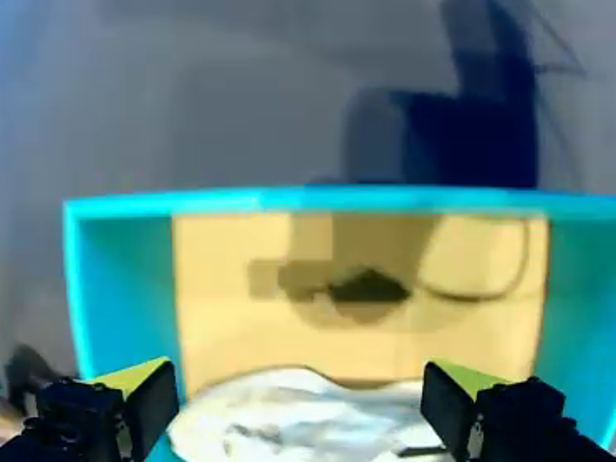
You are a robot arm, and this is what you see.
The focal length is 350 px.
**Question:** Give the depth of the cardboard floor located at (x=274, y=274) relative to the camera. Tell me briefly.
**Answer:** The depth of the cardboard floor located at (x=274, y=274) is 309 millimeters.

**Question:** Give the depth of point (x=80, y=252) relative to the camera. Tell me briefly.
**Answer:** The depth of point (x=80, y=252) is 190 millimeters.

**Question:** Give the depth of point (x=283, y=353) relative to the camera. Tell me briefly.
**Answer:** The depth of point (x=283, y=353) is 311 millimeters.

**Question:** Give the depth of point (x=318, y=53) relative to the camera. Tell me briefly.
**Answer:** The depth of point (x=318, y=53) is 297 millimeters.

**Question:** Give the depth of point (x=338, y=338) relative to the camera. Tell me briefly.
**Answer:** The depth of point (x=338, y=338) is 304 millimeters.

